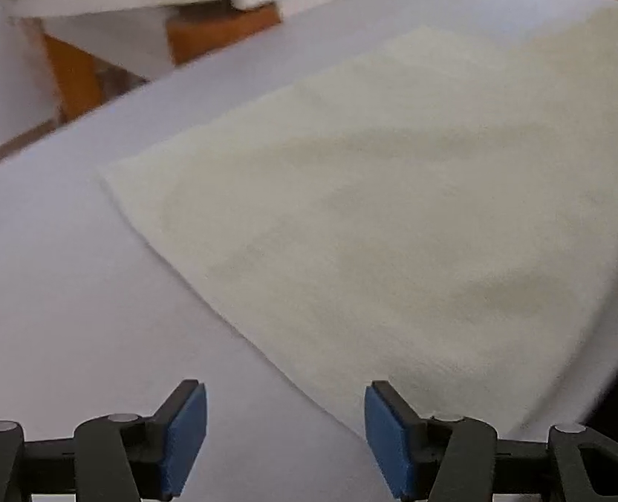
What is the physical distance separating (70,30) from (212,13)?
1.283ft

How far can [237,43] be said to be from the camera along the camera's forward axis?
463 millimetres

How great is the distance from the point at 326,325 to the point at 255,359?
0.03 meters

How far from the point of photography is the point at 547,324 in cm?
19.3

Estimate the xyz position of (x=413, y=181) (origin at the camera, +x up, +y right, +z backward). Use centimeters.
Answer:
(3.4, 5.1, -26.8)

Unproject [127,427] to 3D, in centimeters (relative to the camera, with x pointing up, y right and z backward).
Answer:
(-3.5, -3.5, -10.1)

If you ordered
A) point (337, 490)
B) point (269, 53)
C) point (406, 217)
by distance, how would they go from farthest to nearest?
point (269, 53)
point (406, 217)
point (337, 490)

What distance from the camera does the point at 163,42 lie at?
51.7 cm

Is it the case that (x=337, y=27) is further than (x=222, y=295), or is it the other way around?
(x=337, y=27)

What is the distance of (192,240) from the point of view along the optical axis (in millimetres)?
257

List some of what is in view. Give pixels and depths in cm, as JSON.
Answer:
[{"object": "cream towel", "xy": [392, 214], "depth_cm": 25.2}]

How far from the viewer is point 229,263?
242mm

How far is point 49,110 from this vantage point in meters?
1.79

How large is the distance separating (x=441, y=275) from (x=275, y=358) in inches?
2.94

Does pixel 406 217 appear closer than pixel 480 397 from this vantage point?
No

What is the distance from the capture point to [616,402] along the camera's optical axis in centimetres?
32.4

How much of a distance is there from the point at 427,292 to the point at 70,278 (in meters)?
0.17

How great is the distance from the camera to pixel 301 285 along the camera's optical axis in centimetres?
22.6
